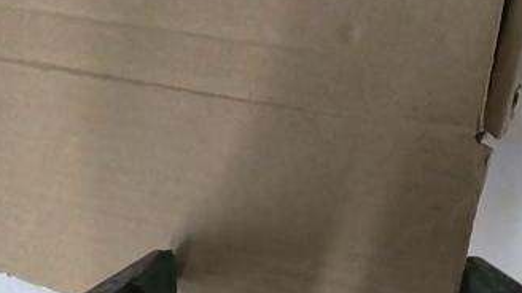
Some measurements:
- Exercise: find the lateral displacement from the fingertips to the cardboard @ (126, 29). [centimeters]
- left by 4.2 cm
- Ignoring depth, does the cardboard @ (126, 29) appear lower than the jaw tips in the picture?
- no
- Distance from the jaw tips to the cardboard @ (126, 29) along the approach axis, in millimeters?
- approximately 41 mm
